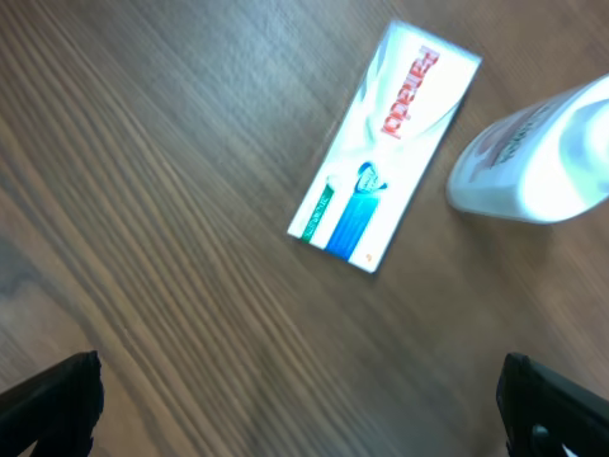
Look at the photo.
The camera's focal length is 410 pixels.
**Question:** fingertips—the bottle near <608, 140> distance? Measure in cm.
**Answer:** roughly 11.5 cm

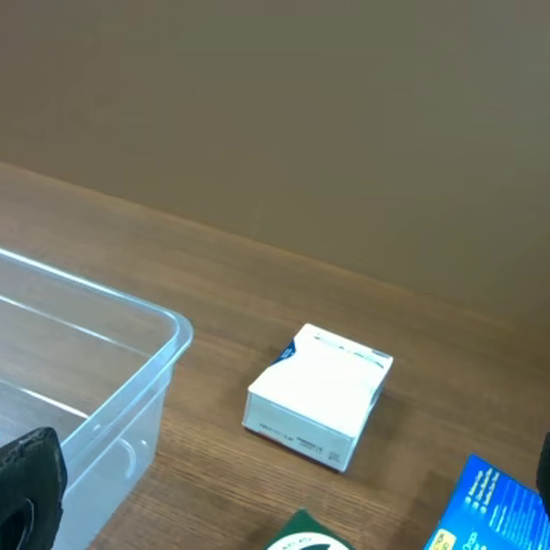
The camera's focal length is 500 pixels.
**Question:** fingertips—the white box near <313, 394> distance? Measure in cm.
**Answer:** roughly 25.5 cm

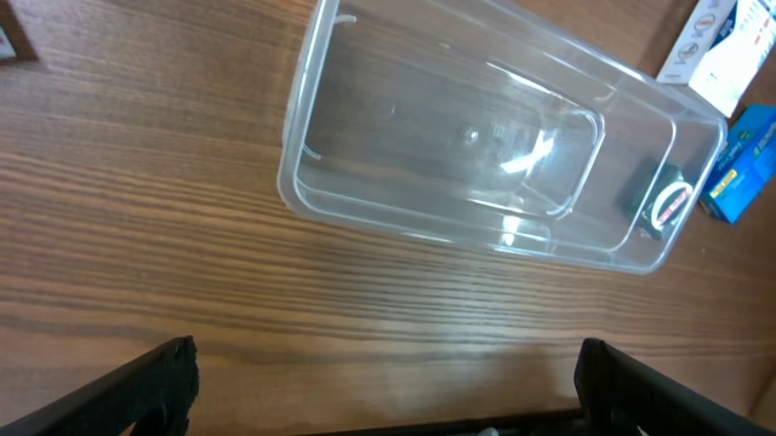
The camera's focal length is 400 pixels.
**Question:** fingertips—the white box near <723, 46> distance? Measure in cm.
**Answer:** roughly 42.8 cm

